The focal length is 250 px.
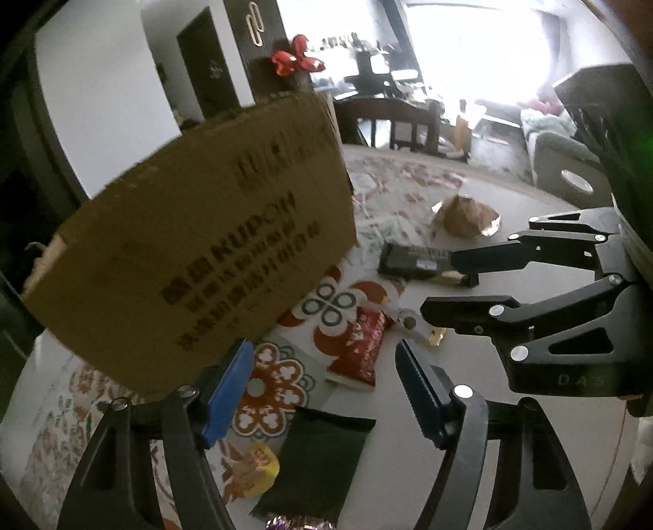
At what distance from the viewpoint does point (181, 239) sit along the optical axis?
112 mm

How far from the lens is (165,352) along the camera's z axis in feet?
0.420

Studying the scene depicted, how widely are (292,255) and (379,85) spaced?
3901 mm

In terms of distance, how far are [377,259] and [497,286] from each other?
117 mm

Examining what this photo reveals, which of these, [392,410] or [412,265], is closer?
[392,410]

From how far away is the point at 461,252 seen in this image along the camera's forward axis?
0.148m

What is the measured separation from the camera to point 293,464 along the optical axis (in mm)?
120

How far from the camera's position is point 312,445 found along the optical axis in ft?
0.418

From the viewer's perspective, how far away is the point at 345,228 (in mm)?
219

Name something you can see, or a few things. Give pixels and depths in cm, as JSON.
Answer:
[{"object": "tan pouch", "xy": [465, 215], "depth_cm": 20.3}, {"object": "red packet", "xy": [360, 350], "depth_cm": 15.8}, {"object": "open cardboard box", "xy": [196, 241], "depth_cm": 12.0}, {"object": "dark wooden chair", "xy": [391, 118], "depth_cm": 51.2}, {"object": "yellow candy", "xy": [254, 468], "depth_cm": 11.3}, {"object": "dark green packet", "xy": [316, 456], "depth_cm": 12.3}]

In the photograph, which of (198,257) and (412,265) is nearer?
(198,257)

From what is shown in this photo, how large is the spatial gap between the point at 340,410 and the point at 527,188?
394 mm

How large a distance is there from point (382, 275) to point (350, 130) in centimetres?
56.9

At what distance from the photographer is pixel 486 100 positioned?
2.441 metres

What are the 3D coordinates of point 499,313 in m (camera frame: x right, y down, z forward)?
(0.073, 0.015, 0.085)

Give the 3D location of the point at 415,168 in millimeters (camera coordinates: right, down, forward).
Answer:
(143, -169, 346)

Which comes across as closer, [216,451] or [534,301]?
[216,451]

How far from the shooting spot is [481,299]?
0.100 metres
